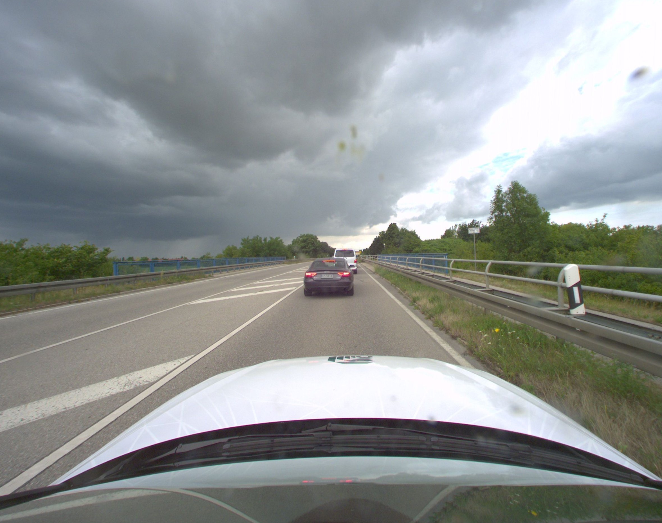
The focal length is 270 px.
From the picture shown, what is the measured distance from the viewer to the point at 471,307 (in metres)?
5.79

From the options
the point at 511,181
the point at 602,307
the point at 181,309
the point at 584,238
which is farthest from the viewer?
the point at 511,181

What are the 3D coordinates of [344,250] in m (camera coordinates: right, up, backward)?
(1.08, 0.85, -20.42)

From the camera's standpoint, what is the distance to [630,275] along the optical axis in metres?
7.24

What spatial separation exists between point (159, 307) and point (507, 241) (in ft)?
46.9

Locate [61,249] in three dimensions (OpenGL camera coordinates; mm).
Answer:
(-13373, 611, -14447)

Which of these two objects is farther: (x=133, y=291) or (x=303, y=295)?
(x=133, y=291)

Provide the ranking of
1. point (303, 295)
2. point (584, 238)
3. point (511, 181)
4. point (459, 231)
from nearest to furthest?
1. point (303, 295)
2. point (584, 238)
3. point (511, 181)
4. point (459, 231)

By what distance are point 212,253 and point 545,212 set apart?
4521 cm

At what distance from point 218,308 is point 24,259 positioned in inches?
428

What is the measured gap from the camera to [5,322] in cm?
719

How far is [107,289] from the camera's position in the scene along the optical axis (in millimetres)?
11883

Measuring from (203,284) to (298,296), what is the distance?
300 inches

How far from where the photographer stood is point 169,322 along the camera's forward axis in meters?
6.60

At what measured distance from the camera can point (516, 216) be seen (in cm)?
1228

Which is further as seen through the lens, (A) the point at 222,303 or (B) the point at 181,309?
(A) the point at 222,303

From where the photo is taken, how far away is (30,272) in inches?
466

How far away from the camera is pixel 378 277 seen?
1704 cm

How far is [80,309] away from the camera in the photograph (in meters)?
8.65

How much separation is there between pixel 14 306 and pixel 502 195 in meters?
18.9

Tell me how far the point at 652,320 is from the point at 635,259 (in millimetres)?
3145

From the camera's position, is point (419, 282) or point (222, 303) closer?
point (222, 303)

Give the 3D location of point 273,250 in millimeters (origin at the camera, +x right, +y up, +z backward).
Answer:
(-9773, 1871, -47658)
